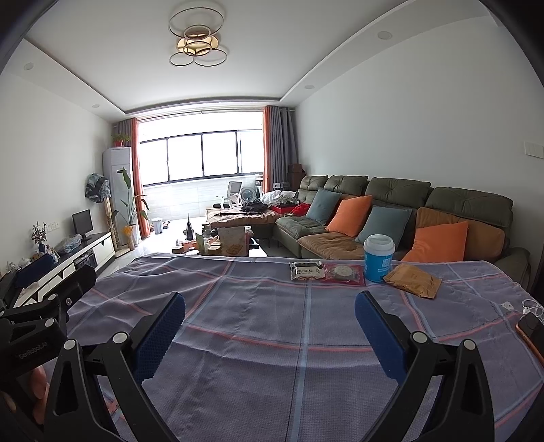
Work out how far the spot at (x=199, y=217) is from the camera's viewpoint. 454.8cm.
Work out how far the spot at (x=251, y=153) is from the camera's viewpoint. 478.4cm.
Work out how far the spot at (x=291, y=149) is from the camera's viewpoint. 377.2cm.
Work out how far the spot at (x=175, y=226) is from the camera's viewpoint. 418.3cm.
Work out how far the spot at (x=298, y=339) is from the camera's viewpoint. 23.0cm.
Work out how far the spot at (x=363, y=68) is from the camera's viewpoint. 167.0cm.
